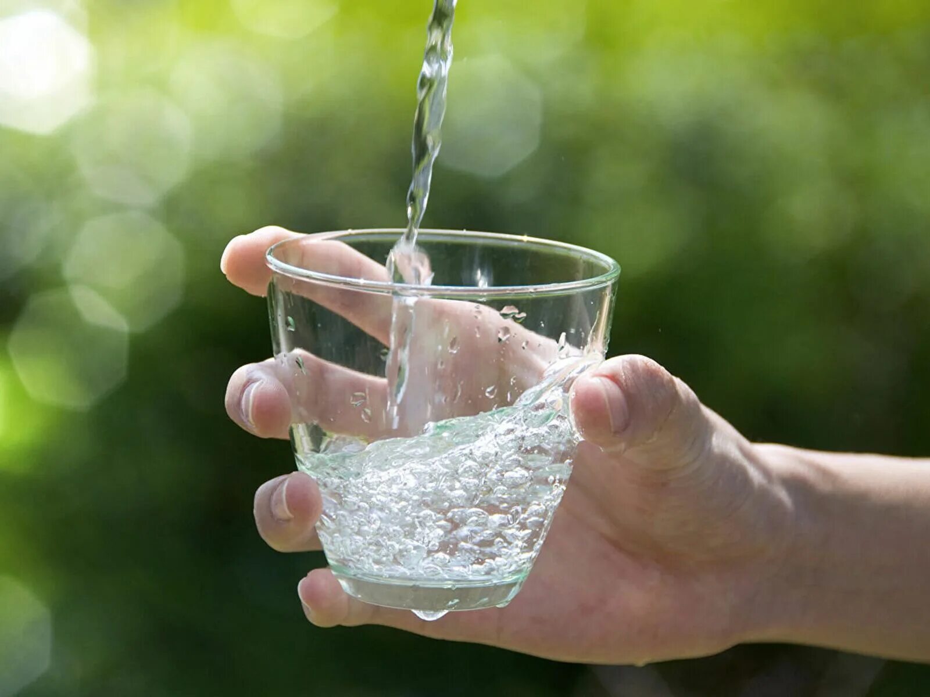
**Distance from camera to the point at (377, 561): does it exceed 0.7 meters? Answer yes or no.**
No

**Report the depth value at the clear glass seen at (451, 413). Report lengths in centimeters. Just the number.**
43.6

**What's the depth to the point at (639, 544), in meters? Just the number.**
0.559

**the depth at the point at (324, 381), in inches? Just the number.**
17.3

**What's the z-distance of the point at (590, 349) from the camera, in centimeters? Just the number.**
44.6

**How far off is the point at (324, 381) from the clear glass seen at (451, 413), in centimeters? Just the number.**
3.3

